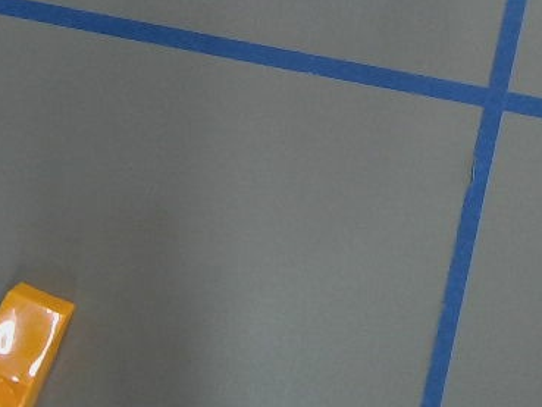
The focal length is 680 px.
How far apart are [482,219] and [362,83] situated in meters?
0.094

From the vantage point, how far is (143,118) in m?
0.343

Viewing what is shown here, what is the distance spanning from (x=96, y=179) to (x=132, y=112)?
40 mm

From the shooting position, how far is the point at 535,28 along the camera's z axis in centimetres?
34.8

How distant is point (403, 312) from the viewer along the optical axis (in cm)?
36.2

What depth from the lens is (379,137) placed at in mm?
350

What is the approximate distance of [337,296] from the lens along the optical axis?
359mm

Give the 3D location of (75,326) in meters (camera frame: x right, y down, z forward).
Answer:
(-0.102, 0.064, 0.356)

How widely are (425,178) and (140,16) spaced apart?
168 millimetres

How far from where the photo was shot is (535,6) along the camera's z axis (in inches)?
13.64

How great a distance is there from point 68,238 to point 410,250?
0.581 feet

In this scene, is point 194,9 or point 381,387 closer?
point 194,9

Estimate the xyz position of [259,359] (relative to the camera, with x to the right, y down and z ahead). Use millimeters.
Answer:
(-6, 81, 361)

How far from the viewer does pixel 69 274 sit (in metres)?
0.352

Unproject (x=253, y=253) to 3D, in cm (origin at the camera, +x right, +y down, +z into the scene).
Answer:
(-0.9, 2.6, 35.5)

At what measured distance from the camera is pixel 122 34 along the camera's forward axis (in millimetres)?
337

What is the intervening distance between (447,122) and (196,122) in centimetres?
12.8

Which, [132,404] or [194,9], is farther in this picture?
[132,404]

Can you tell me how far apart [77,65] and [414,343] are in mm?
226

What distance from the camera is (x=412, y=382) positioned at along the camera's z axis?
0.367 m
